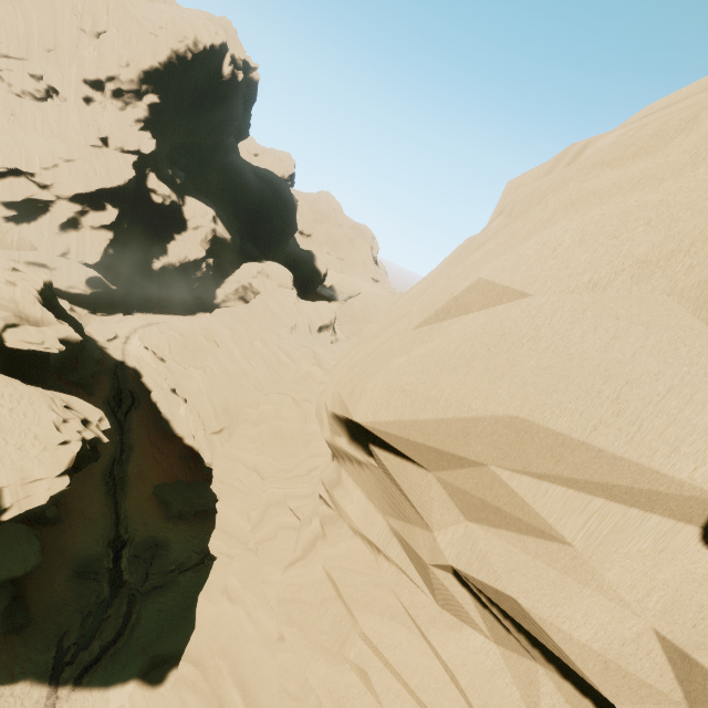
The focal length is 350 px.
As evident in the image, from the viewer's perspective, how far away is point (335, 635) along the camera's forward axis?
5.79 m

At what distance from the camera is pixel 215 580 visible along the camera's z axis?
12.6m

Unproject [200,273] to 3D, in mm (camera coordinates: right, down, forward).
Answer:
(-26726, -13990, 61750)

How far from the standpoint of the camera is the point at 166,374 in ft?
137

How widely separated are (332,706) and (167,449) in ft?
127

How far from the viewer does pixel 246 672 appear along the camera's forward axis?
10.1m

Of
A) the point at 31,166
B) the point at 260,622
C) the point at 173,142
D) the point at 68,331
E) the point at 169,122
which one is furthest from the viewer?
the point at 173,142

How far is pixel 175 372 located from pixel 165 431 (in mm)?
6942

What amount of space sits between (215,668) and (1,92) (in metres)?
78.8

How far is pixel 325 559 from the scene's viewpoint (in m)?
6.54

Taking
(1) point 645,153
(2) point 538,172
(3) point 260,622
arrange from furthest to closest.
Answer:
(3) point 260,622
(2) point 538,172
(1) point 645,153

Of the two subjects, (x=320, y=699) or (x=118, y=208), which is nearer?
(x=320, y=699)

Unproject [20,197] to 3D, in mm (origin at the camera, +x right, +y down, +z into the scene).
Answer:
(-42546, -19968, 45156)

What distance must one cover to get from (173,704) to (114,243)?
5712cm

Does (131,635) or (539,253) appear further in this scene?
(131,635)

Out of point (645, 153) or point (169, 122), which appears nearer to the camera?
point (645, 153)

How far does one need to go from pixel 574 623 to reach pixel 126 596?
3576 centimetres

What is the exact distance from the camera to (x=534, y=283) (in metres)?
3.30

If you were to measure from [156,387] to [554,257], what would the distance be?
48734 mm

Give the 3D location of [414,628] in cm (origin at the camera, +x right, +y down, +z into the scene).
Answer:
(82, 373, 481)

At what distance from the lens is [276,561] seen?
36.6 feet

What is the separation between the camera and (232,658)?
10281 millimetres

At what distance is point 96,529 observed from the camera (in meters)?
30.5
